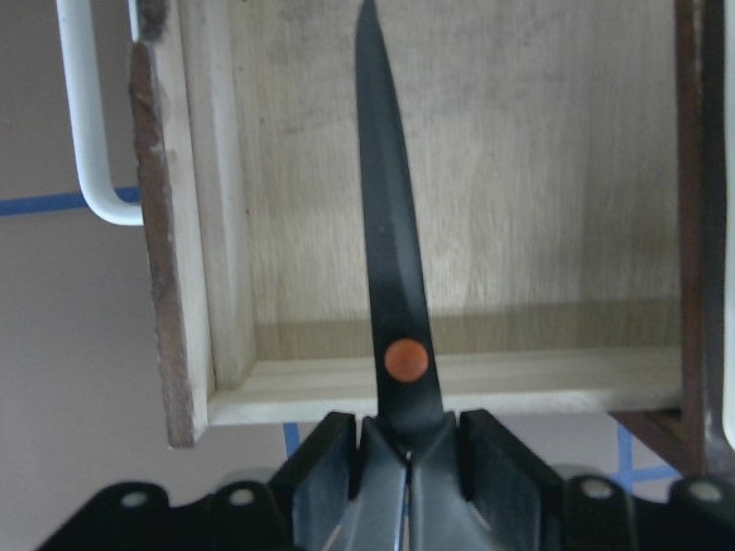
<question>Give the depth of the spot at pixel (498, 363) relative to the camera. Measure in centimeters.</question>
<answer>26.9 centimeters</answer>
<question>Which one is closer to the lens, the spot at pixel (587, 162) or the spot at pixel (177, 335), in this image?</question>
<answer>the spot at pixel (177, 335)</answer>
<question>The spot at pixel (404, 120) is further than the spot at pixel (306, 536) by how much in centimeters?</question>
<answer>14.7 centimeters</answer>
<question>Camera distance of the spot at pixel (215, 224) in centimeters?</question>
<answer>23.4 centimeters</answer>
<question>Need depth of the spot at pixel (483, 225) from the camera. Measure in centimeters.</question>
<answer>26.5 centimeters</answer>
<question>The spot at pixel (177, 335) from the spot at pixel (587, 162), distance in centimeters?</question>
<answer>19.1 centimeters</answer>
